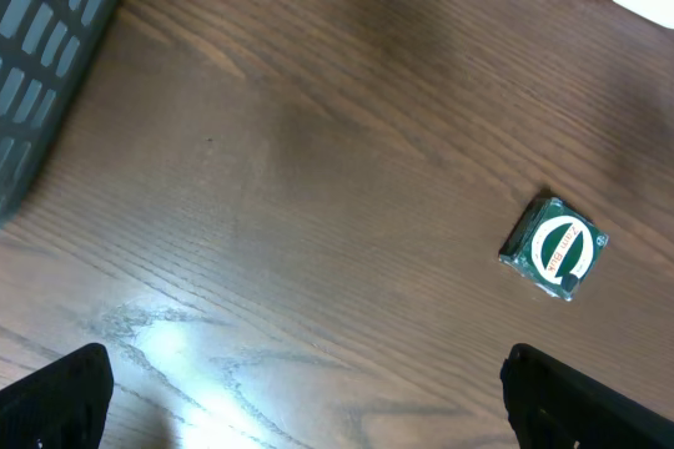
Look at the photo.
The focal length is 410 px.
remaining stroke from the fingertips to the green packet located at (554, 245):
21.6 cm.
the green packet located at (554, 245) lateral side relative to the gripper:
Right.
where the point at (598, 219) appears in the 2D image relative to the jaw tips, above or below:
Above.
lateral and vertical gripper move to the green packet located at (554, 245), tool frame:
Right: 20.4 cm, down: 8.5 cm.
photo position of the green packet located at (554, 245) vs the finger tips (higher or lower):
Higher.
